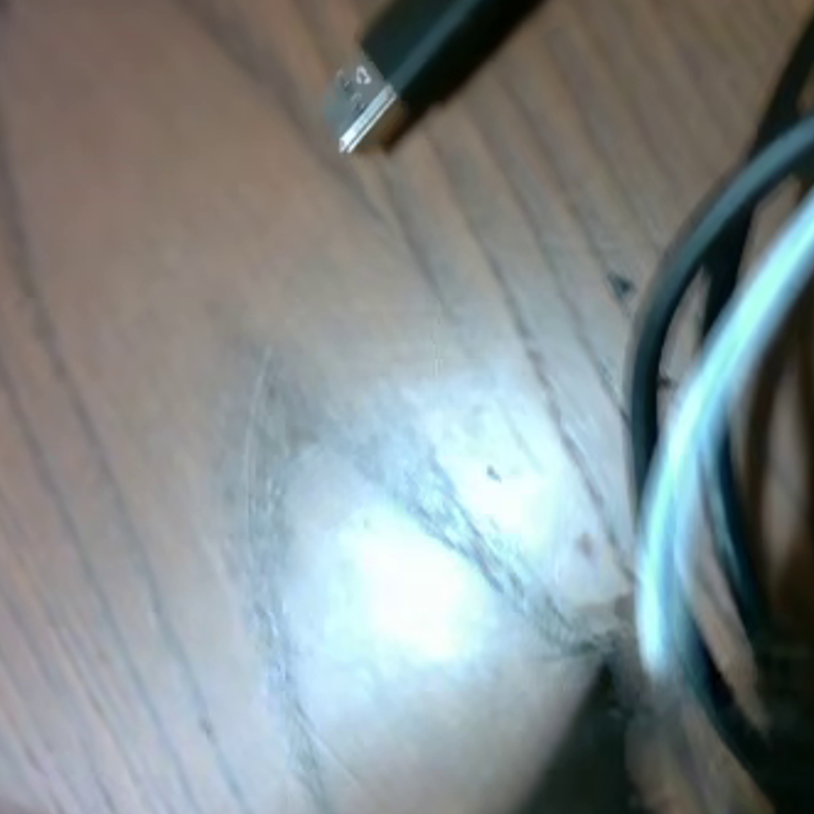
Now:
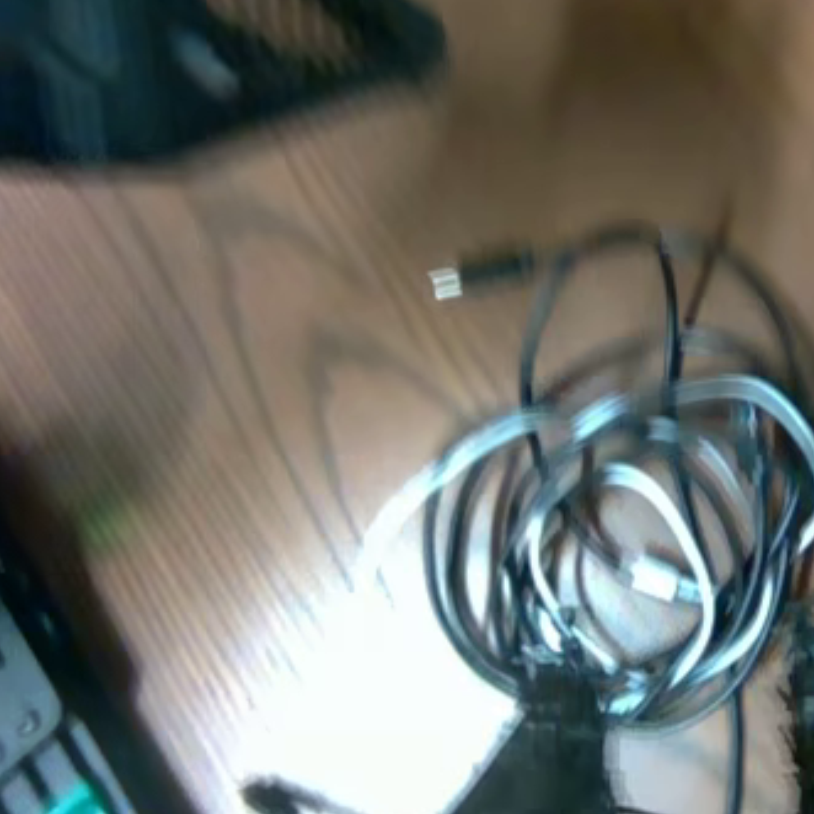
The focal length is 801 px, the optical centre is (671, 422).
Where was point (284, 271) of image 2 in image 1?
out of view
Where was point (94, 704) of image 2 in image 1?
out of view
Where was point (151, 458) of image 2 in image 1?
out of view
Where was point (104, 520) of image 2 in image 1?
out of view
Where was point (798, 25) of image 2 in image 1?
out of view
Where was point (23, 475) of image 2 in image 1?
out of view
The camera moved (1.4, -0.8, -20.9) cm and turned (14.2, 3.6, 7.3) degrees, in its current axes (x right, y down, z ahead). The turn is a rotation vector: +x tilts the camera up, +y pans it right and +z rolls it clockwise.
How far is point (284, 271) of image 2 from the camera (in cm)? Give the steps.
Same point in image 1: out of view, so can't triangulate
Depth ≈ 37.4 cm
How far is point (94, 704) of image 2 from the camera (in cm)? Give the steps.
Same point in image 1: out of view, so can't triangulate
Depth ≈ 34.6 cm
